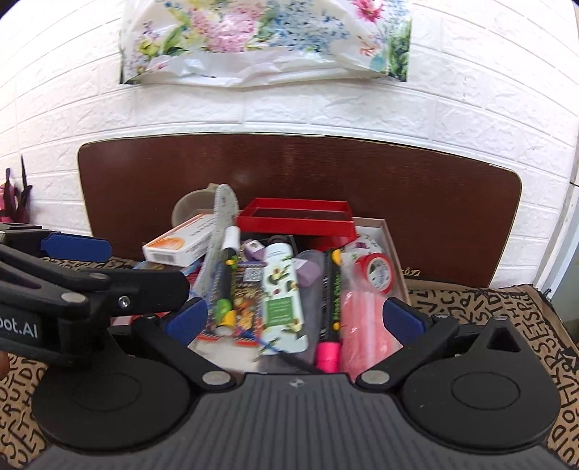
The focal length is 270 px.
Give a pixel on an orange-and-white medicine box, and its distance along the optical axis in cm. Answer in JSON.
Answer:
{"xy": [181, 242], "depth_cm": 27.2}

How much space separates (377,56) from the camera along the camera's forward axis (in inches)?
10.89

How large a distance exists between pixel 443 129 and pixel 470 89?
0.094 meters

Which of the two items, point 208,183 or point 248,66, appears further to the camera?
point 208,183

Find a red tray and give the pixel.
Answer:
(300, 217)

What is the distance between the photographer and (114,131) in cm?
40.3

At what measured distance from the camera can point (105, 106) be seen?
38.0 centimetres

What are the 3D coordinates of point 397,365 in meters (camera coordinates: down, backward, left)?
(0.034, -0.061, -0.026)

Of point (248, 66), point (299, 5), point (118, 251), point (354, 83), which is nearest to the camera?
point (299, 5)

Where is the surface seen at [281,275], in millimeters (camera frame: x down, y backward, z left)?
(36, -237, 13)

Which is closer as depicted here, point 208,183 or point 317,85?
point 317,85

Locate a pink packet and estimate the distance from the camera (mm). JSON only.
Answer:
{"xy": [362, 325], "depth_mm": 221}

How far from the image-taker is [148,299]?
97 millimetres

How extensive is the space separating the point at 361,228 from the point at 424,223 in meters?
0.113

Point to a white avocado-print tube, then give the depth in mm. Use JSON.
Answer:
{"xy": [282, 289], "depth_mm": 229}

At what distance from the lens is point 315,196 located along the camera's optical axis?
0.409 meters

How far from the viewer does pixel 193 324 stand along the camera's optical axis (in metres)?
0.108

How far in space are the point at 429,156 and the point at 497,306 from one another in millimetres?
298

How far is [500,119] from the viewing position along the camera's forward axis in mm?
342

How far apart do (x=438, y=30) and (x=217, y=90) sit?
370 mm

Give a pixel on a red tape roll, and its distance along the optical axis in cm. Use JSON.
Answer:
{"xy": [376, 270], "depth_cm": 28.4}

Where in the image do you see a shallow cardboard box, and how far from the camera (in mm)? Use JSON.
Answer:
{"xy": [396, 263], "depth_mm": 308}

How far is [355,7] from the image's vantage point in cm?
24.2
